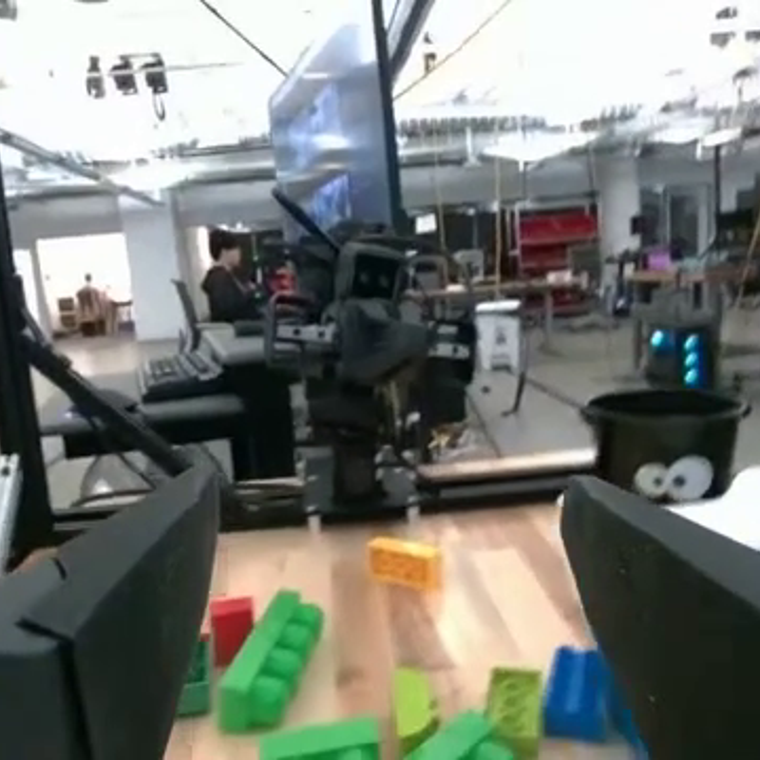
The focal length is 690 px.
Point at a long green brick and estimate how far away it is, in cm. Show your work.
Location: (258, 685)
Opposite edges: (239, 650), (298, 682)
Span in the image = sqrt((298 - 239)^2 + (682 - 650)^2) = 67 px
Actual span ≈ 4.4 cm
Depth = focal length * actual span / span in the image = 690 * 4.4 / 67 = 45.3 cm
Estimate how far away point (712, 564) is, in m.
0.074
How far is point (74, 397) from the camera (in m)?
0.728
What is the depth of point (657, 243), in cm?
501.5
